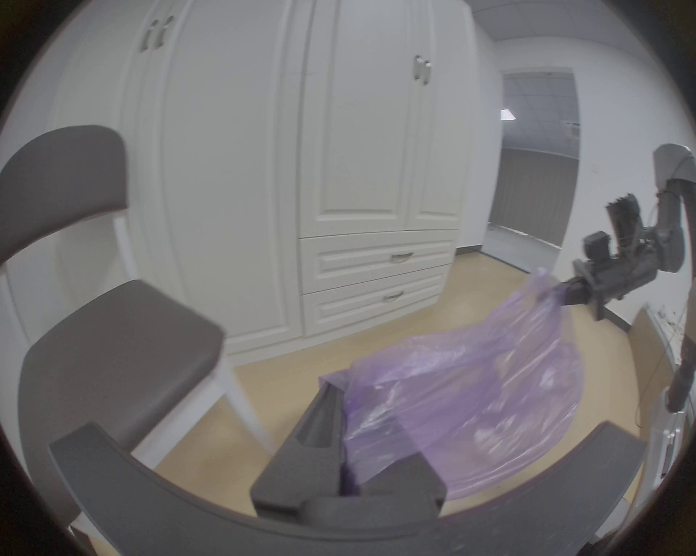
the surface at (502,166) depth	4.34 meters
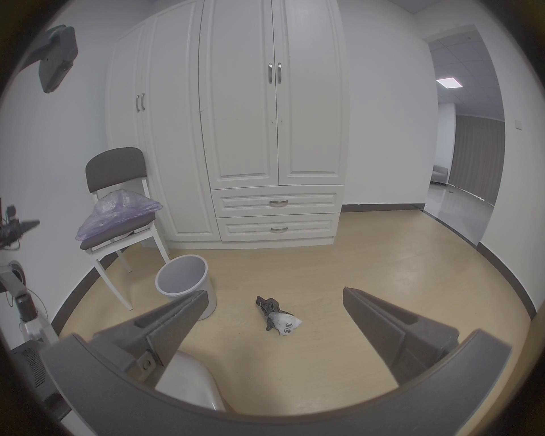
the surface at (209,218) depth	0.90 meters
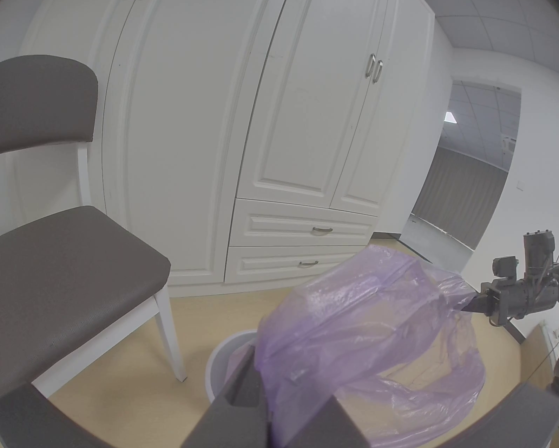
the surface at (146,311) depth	0.22 meters
